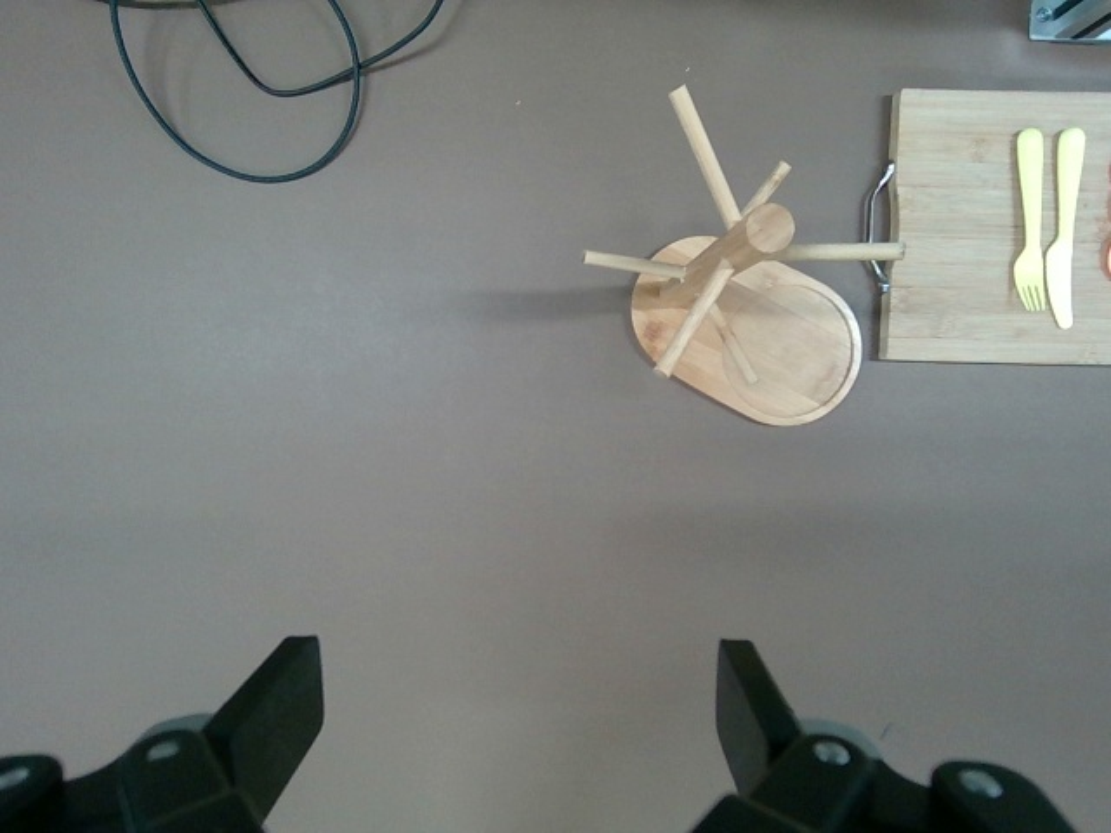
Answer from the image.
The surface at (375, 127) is 0.0 centimetres above the tabletop.
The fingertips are 46.4 centimetres off the tabletop.
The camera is 62.3 centimetres above the tabletop.
